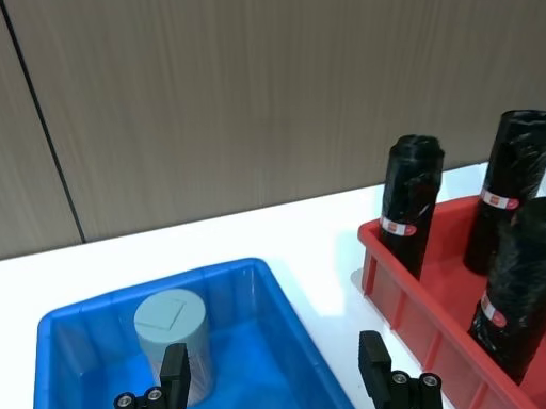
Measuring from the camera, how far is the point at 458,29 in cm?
52.0

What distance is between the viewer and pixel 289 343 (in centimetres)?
30.5

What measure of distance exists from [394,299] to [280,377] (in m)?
0.120

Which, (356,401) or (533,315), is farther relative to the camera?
(356,401)

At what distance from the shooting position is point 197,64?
0.438 meters

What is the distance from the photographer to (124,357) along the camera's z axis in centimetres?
34.7

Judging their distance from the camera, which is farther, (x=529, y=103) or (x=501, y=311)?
(x=529, y=103)

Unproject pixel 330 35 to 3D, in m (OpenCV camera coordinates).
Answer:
(0.063, -0.187, 0.470)

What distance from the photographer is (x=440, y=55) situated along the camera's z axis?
53.2 centimetres

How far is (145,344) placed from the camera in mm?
275

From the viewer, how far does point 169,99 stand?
0.446m

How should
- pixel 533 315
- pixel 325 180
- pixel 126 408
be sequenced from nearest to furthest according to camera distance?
pixel 126 408 < pixel 533 315 < pixel 325 180

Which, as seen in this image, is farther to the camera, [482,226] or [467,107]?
[467,107]

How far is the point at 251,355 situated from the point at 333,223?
0.226m

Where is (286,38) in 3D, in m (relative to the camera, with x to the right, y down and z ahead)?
(0.014, -0.178, 0.455)

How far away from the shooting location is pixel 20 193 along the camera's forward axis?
1.445 ft

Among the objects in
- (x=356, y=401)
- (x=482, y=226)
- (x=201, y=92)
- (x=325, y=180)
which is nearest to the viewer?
(x=356, y=401)

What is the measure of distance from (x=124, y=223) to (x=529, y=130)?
1.402 ft

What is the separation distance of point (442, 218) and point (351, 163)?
7.09 inches

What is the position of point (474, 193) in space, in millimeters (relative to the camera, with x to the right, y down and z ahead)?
(275, -15, 584)

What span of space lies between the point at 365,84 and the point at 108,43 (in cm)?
29.5

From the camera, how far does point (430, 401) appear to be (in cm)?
15.2

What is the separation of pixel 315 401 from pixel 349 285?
0.170 metres
